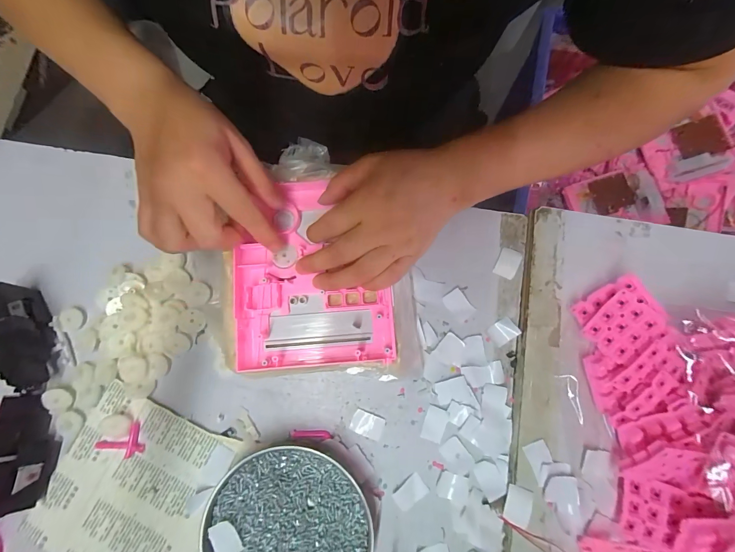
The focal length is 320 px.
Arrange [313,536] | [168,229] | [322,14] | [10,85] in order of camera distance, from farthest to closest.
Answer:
[10,85] → [313,536] → [168,229] → [322,14]

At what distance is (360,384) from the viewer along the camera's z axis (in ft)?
0.979

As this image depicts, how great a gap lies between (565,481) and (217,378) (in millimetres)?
319

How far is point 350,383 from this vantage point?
0.299 m

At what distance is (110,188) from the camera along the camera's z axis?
0.335 meters

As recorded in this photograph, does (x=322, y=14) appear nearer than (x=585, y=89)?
Yes

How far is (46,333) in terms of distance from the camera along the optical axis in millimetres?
298

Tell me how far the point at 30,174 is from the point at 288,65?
328 mm

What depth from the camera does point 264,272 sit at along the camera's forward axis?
28.8 centimetres

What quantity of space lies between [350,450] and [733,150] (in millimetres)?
853

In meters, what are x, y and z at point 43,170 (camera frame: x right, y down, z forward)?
(-0.346, -0.113, 0.342)

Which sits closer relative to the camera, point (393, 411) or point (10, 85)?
point (393, 411)

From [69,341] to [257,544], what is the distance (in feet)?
0.836

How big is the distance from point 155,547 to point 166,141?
0.335 meters

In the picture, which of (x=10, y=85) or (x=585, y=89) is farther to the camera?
(x=10, y=85)

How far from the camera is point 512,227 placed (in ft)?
1.065

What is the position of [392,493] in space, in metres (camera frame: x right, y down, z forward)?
(0.022, 0.191, 0.281)

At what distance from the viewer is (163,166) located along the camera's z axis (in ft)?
0.721

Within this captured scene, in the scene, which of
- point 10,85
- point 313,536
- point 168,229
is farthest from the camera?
point 10,85

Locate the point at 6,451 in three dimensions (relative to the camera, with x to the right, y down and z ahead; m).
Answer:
(-0.301, 0.147, 0.267)

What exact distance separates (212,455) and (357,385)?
0.469 ft

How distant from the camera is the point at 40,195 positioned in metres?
0.339

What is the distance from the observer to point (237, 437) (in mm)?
290
